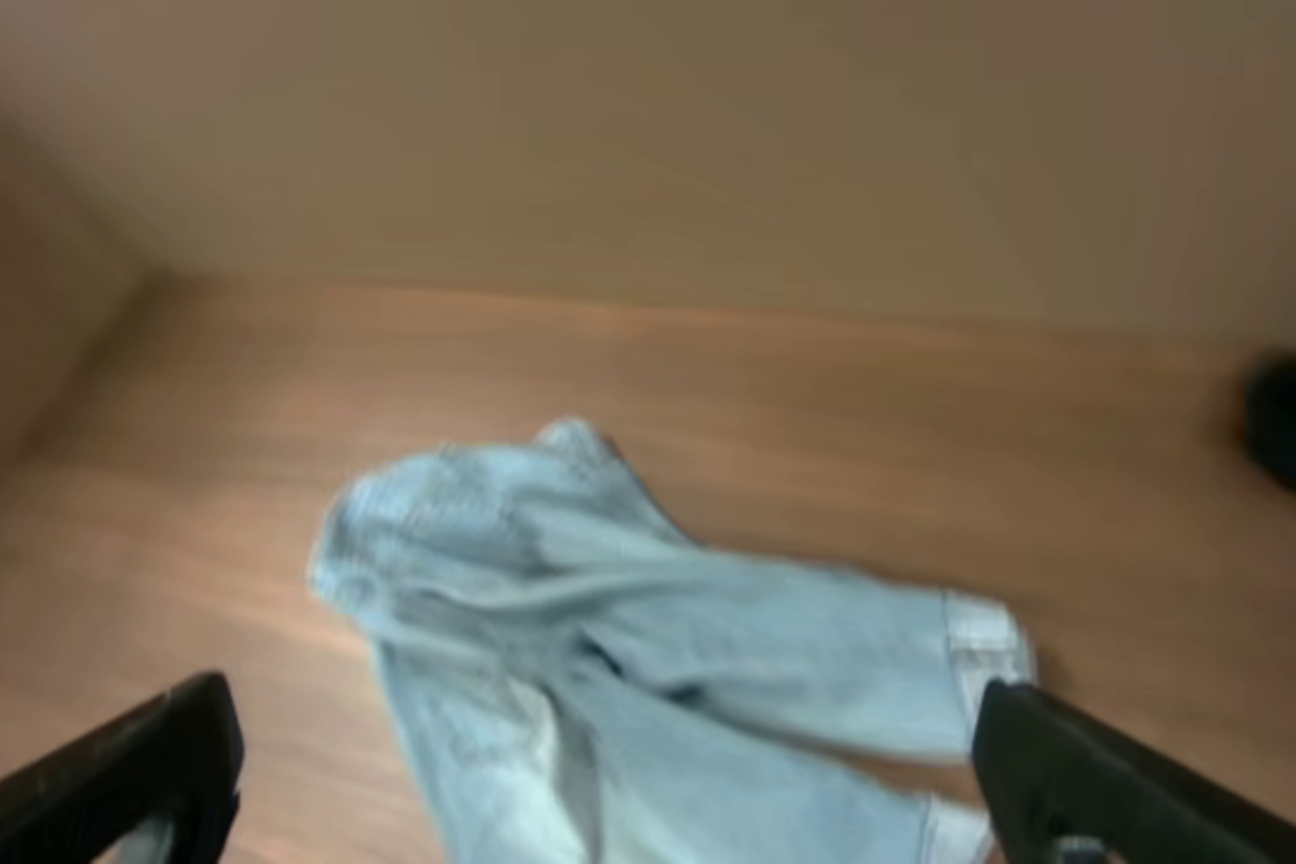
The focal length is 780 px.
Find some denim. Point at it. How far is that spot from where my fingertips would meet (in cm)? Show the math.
Where the fingertips would meet: at (621, 715), depth ≈ 9.5 cm
Denim: at (627, 668), depth ≈ 55.7 cm
Forward = object depth - fingertip depth = 55.7 - 9.5 = 46.2 cm
Right of the fingertips ≈ 0.3 cm
Down from the fingertips ≈ 13.6 cm
Total distance = √(forward² + right² + down²) = √(46.2² + 0.3² + 13.6²) = 48.2 cm
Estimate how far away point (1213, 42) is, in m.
0.394
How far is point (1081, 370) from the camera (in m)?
0.590
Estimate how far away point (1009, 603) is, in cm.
51.4
